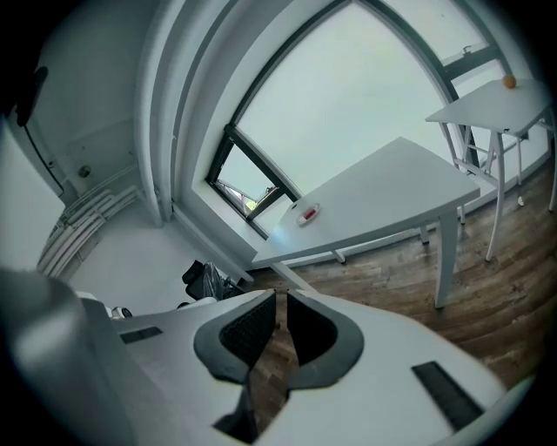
the spot at pixel 279,212 depth from viewpoint = 1.66 m
the spot at pixel 264,208 observed depth = 1.69 m
the spot at pixel 184,237 depth from viewpoint = 2.14 m
true distance the spot at pixel 254,192 to the spot at pixel 222,140 = 0.78 m
